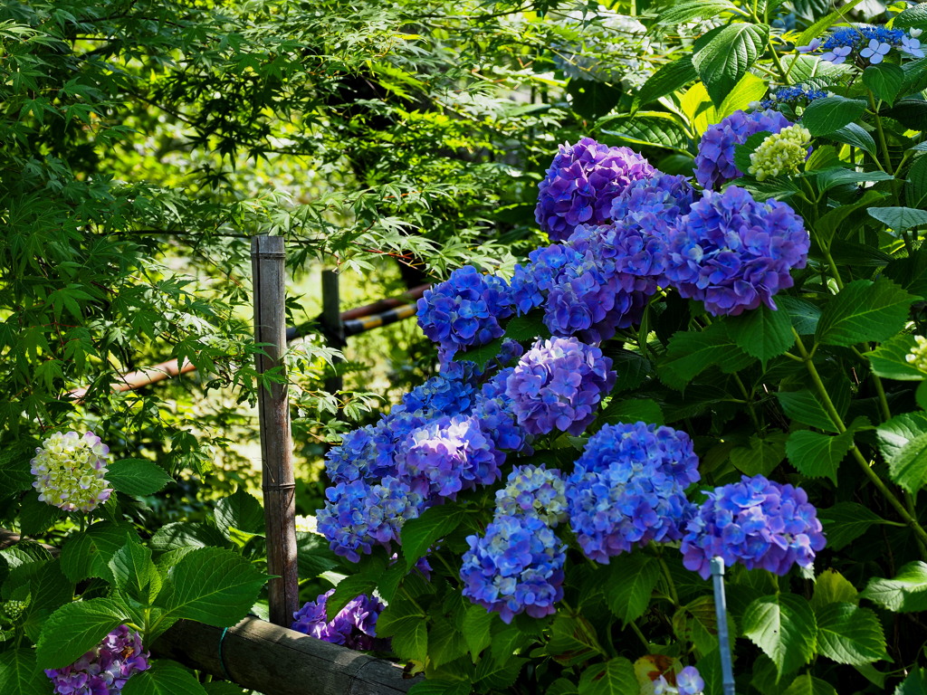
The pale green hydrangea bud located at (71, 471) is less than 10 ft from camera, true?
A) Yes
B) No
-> A
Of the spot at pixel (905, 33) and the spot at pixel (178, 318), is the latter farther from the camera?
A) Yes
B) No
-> A
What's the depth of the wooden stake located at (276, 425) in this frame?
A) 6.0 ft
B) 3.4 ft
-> A
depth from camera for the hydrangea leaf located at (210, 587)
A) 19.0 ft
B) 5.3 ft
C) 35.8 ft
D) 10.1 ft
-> B
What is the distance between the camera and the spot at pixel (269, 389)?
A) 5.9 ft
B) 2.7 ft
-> A
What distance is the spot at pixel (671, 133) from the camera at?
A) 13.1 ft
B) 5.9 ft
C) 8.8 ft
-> B
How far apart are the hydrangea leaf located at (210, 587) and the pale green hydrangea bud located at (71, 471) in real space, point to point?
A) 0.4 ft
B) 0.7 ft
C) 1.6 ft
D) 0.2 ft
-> B
